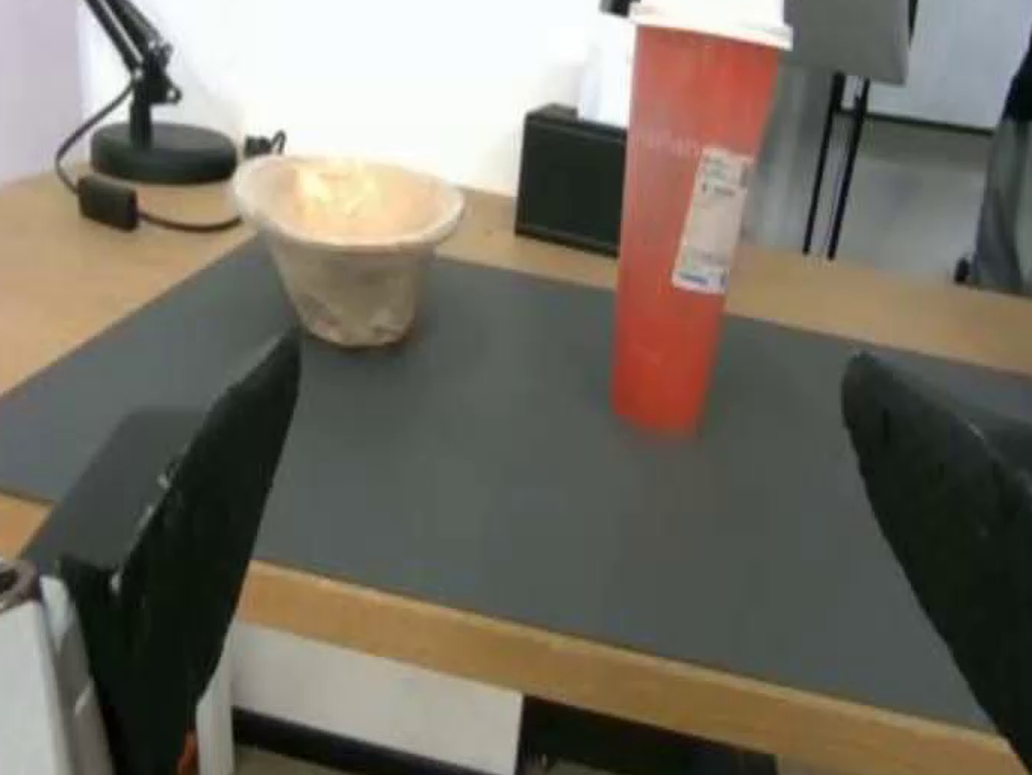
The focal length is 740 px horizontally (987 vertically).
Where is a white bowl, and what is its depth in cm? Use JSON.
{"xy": [373, 259], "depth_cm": 41.9}
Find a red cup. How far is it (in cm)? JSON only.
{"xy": [701, 85], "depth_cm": 37.5}
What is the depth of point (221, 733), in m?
1.192
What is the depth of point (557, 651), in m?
0.289
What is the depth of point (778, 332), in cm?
62.3
